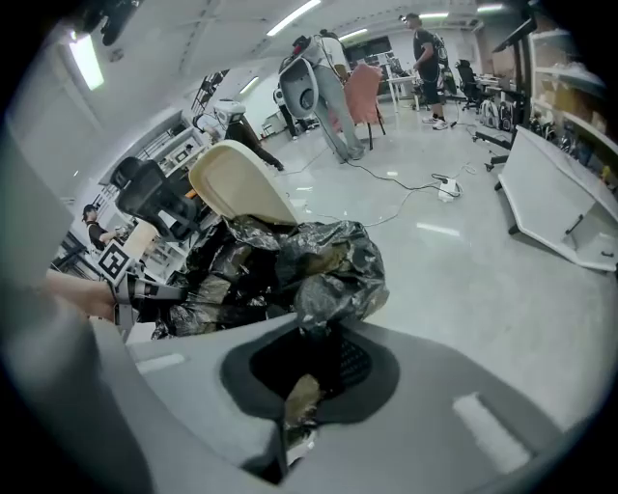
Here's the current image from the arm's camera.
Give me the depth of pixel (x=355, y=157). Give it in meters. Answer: The camera is 1.380 m from pixel (x=355, y=157).
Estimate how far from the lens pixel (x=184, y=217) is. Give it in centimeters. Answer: Somewhere near 104.6 cm.
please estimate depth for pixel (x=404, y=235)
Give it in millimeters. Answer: Close to 669 mm.
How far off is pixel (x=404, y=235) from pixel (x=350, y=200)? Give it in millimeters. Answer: That's roughly 472 mm.
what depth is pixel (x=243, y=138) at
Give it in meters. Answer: Approximately 1.541 m.
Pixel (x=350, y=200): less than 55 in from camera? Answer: yes
